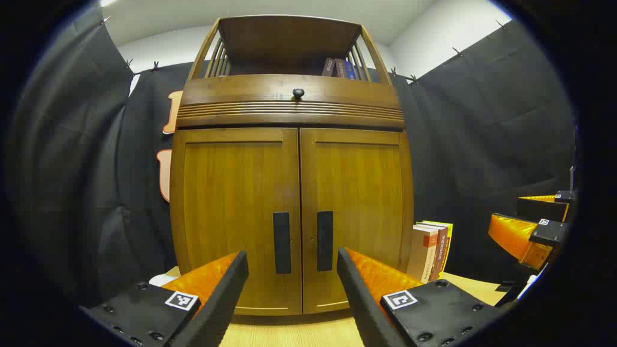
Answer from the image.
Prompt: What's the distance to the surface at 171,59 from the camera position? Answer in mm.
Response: The depth is 882 millimeters.

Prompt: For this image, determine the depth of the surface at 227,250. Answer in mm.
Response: The depth is 336 millimeters.

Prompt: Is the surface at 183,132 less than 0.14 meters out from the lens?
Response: no

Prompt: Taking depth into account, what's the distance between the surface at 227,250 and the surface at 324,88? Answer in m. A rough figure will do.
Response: Just about 0.47 meters.

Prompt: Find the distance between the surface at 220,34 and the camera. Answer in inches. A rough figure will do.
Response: 21 inches, roughly.

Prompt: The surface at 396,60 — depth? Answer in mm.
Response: Maybe 1632 millimeters.

